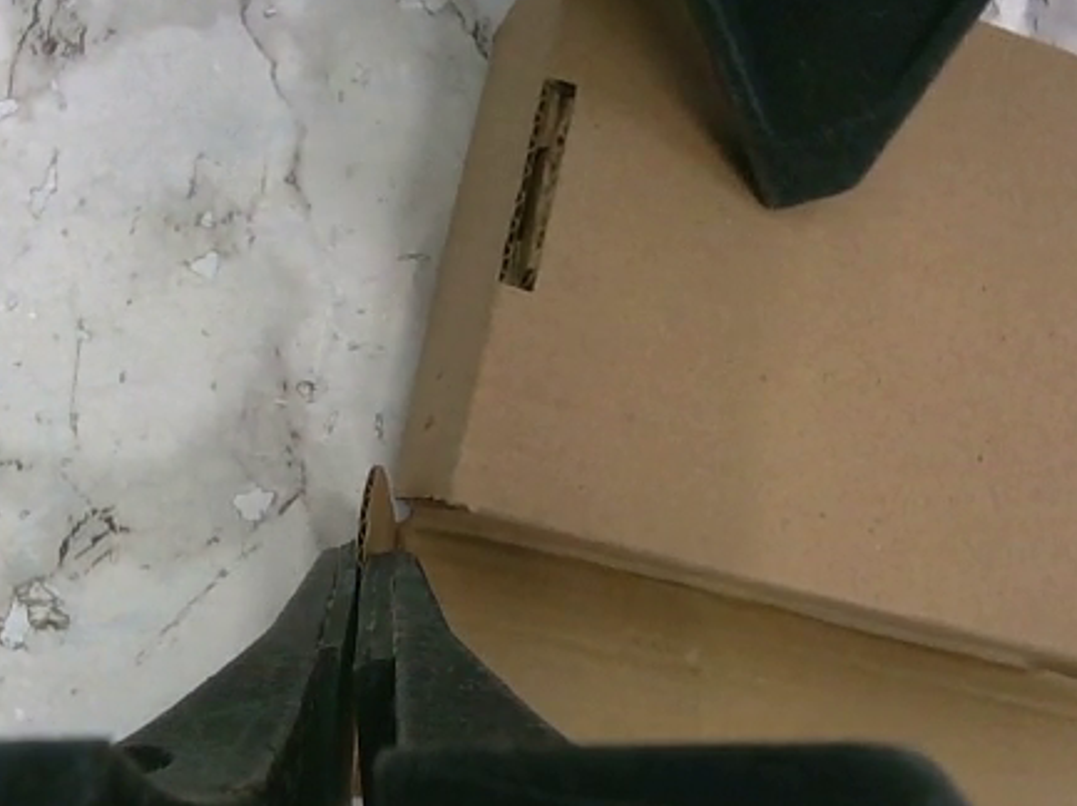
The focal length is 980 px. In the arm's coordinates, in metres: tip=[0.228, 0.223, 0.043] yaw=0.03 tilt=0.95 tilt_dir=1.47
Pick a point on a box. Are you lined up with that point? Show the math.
Box: pixel (844, 466)
Going straight down, the gripper lands at: (340, 557)
Gap right in the image ≈ 0.066 m
Gap up in the image ≈ 0.014 m
Image right, in the arm's axes = (cos(yaw), sin(yaw)) = (cos(0.03), sin(0.03)) = (1.000, 0.030)
Image up, in the arm's axes = (-sin(yaw), cos(yaw)) = (-0.030, 1.000)
Move = gap right × image right + gap up × image up = 0.066 × (1.000, 0.030) + 0.014 × (-0.030, 1.000) = (0.066, 0.016) m
Target = tip + move = (0.228, 0.223) + (0.066, 0.016) = (0.294, 0.239) m
Distance to move = √(0.066² + 0.016²) = 0.068 m
Lined up (within 0.02 m)? 0.068 ≥ 0.02, so no
